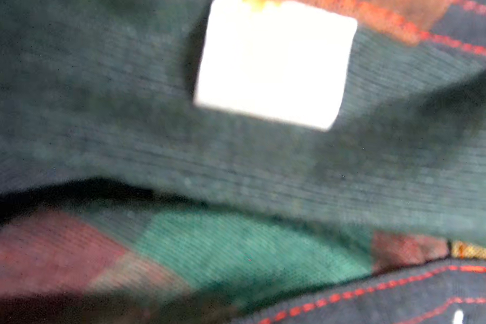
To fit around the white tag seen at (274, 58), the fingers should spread 0.9in.
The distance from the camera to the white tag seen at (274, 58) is 2.3in.
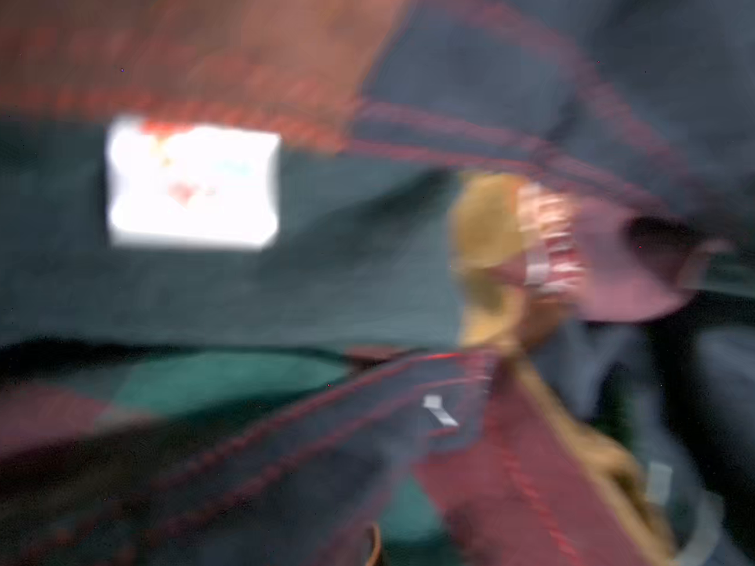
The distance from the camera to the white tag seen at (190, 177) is 2.1in.
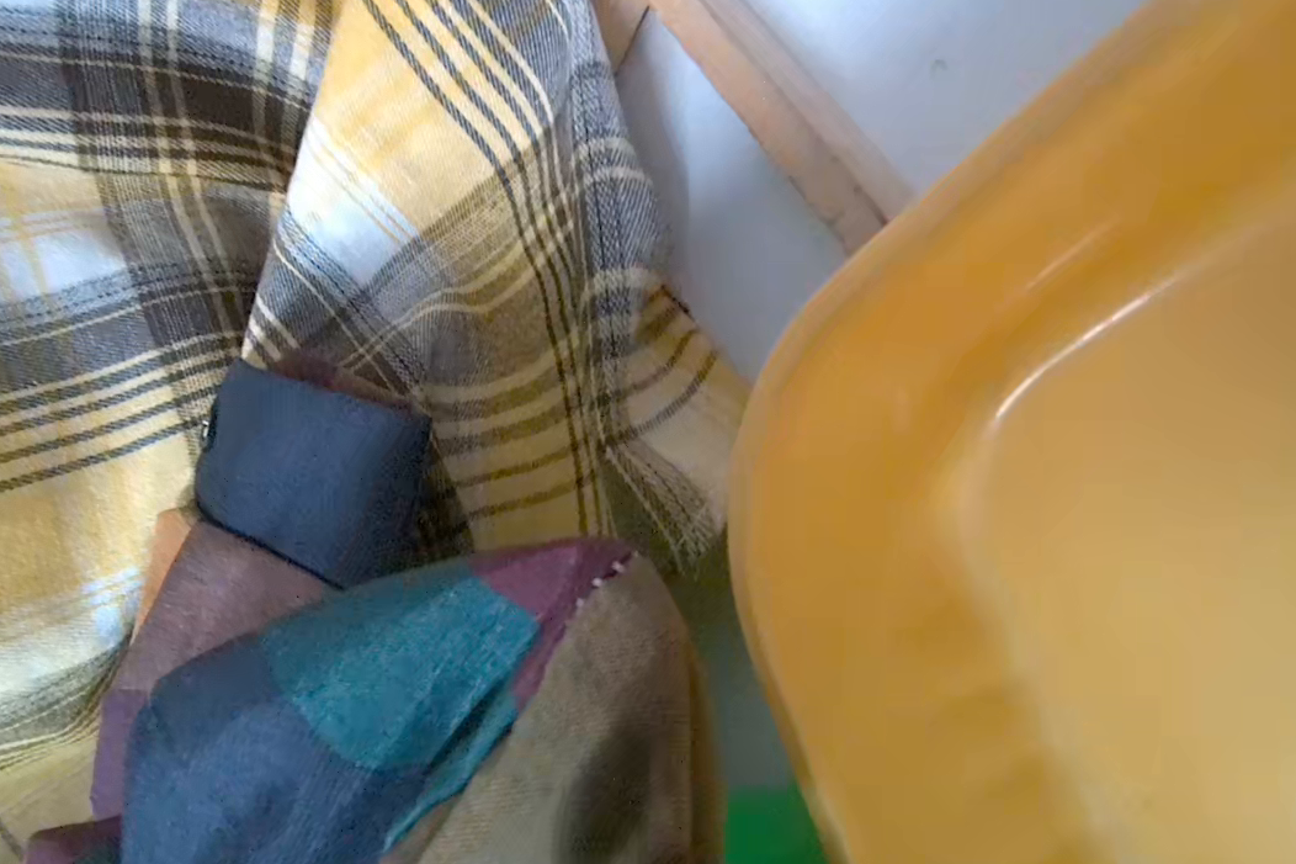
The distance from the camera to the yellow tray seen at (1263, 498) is 5.7in.
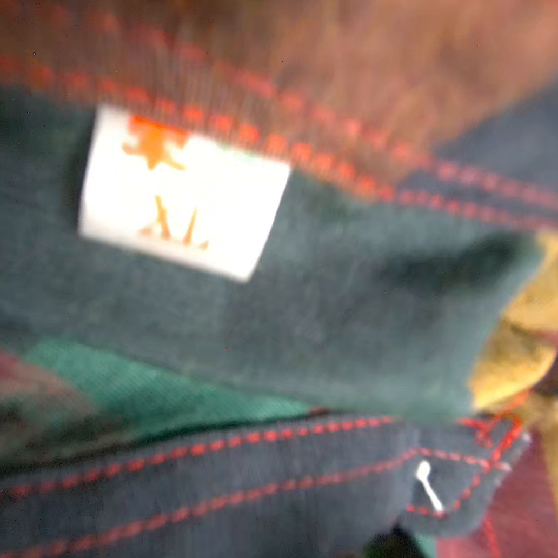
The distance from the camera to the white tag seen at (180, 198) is 2.3in.
